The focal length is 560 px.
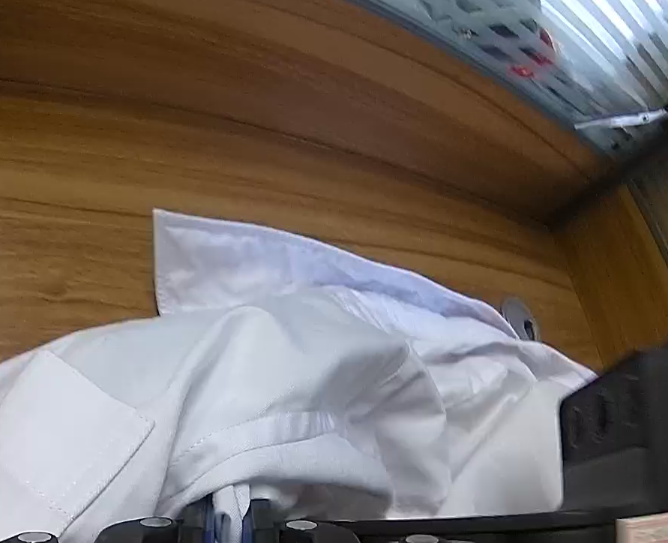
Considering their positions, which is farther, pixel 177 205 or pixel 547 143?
pixel 547 143

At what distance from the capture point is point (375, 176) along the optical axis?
51.6 centimetres

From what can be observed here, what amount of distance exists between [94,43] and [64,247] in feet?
0.462

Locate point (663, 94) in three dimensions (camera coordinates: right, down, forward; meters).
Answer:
(0.381, -0.214, 0.535)

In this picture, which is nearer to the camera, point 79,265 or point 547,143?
point 79,265

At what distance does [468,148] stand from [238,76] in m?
0.253

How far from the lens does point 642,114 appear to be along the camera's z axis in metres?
0.558

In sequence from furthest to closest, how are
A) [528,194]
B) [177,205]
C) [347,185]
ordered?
[528,194]
[347,185]
[177,205]

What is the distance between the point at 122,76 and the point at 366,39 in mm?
177

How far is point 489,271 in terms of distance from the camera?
56.6 cm

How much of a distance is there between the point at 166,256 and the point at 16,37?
0.178 m

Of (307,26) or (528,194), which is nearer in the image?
(307,26)

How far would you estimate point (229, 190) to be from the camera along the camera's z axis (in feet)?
1.315

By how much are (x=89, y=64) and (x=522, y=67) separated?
14.13 inches

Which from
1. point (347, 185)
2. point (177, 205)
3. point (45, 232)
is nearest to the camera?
point (45, 232)

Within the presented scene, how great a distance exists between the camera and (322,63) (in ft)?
1.320

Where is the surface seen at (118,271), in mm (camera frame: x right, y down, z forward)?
(-126, -2, 313)

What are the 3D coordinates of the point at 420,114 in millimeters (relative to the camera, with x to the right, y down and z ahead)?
(80, -140, 480)

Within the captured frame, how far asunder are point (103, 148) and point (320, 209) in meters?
0.178

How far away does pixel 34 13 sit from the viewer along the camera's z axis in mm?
285

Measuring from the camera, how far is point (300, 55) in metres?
0.390

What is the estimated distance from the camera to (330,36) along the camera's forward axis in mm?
381

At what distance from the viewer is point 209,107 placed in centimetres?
40.9
